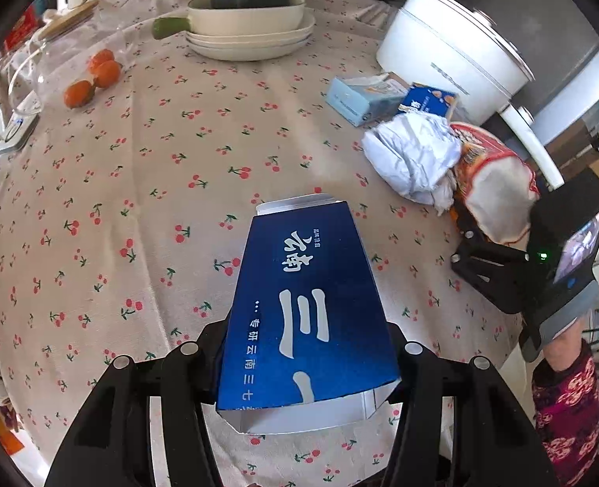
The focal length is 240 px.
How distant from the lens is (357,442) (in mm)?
134

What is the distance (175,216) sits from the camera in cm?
15.9

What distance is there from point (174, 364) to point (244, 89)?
0.829 feet

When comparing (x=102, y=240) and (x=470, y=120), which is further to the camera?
(x=470, y=120)

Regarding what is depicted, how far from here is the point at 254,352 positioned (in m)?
0.075

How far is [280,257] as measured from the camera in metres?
0.110

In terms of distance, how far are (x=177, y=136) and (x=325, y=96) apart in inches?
6.35

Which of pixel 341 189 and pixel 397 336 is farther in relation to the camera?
pixel 341 189

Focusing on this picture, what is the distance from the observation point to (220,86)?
0.689 ft

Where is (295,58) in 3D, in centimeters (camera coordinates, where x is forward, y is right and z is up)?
(25.0, -0.6, 24.2)

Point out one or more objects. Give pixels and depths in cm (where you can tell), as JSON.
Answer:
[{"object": "blue snack box", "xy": [429, 100], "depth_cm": 19.8}, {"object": "glass jar", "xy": [68, 45]}, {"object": "pale blue box", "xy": [362, 96], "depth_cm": 19.4}, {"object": "dark blue carton", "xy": [303, 301], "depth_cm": 9.0}, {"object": "white electric pot", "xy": [452, 53]}, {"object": "cherry-print tablecloth", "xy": [127, 222], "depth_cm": 14.8}]

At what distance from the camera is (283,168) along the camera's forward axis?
194 mm

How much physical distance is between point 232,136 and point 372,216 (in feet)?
0.447

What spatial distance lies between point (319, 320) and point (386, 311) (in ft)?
0.329

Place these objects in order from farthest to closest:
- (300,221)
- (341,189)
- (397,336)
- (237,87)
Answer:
(237,87) > (341,189) > (300,221) > (397,336)

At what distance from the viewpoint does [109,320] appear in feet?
0.405

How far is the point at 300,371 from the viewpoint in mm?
68

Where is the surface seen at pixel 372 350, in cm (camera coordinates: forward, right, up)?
(7.0, 2.3, -3.4)
